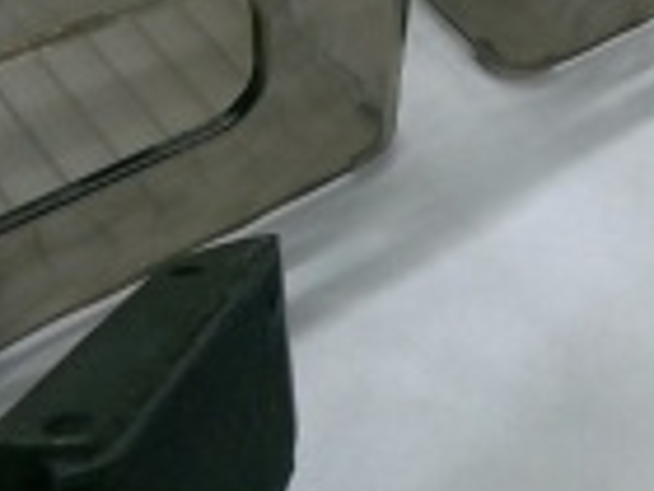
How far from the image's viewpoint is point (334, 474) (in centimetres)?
16.8

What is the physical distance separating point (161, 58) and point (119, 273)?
0.187ft

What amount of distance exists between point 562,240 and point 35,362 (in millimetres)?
95

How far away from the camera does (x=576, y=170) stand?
20.6 cm

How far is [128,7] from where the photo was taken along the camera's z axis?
140 mm

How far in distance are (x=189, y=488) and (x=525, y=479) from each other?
0.10 meters

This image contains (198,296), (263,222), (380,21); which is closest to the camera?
(198,296)

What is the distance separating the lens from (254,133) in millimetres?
176

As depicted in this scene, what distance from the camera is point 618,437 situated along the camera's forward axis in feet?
0.56

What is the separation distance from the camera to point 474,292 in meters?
0.19

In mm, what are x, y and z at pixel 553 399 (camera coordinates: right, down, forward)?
(40, 27, 175)

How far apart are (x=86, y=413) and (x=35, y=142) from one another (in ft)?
0.47

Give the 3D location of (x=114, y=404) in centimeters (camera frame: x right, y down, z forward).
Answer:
(-1.4, 1.1, 7.3)

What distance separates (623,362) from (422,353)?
0.120 ft

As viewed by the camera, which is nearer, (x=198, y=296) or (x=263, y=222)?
(x=198, y=296)

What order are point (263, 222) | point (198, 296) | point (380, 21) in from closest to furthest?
point (198, 296)
point (380, 21)
point (263, 222)

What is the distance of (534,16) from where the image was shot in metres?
0.21

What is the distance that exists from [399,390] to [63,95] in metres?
0.09

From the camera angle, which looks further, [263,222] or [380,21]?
[263,222]

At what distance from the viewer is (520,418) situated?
173 mm

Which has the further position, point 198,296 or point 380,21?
point 380,21

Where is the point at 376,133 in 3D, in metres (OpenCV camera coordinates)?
(0.010, -0.022, 0.200)

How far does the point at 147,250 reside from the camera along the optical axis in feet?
0.60
